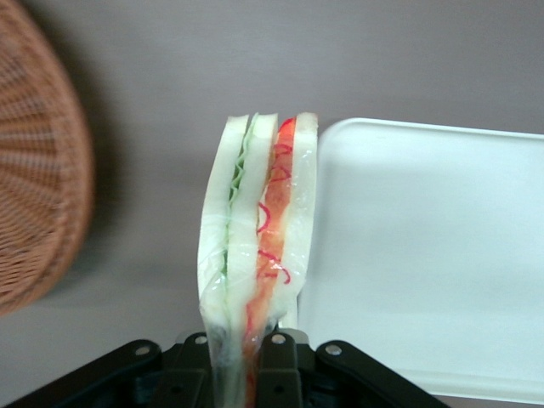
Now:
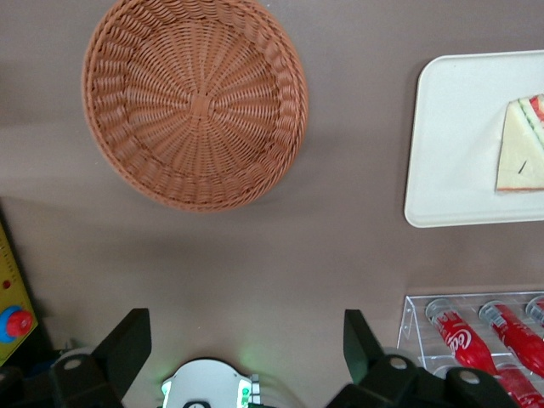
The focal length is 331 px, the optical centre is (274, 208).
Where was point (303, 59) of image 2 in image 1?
[120, 91]
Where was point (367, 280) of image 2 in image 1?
out of view
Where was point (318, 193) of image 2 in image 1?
[152, 306]
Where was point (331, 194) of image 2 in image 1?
[173, 310]
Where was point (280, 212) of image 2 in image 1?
[93, 325]
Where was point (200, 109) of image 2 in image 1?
out of view
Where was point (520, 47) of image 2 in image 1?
[488, 124]
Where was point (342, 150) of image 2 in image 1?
[189, 245]
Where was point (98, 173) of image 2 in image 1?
out of view
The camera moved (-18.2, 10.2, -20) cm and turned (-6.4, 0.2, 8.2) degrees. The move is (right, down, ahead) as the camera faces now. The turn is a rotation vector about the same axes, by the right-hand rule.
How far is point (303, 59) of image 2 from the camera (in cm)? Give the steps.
Same point in image 1: (120, 91)
Lens distortion: small
Corrected for the turn = (120, 91) rotated by (6.4, -0.2, -8.2) degrees = (93, 72)
Disparity in x = 93 - 303 = -210 px
Pixels from centre = 93 - 274 = -181 px
Depth = (focal length * move right - pixels from centre * move ahead) / disparity = (331 * (-18.2) - (-181) * (-20)) / (-210) = (-6024.2 - 3620) / (-210) = -9644.2 / (-210) = 45.9 cm
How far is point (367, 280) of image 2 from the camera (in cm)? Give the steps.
Same point in image 1: out of view, so can't triangulate
Depth ~ 60.9 cm
